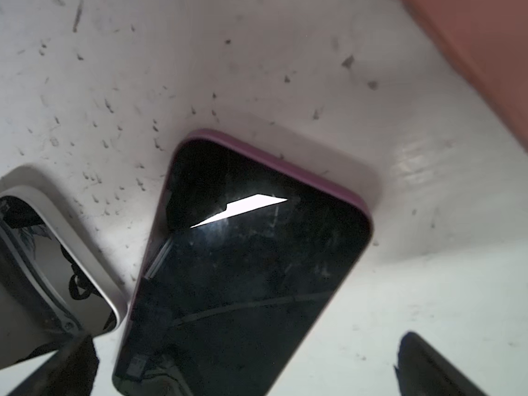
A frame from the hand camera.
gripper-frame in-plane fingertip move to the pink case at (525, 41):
right 8 cm / up 8 cm
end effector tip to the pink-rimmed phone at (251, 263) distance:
3 cm
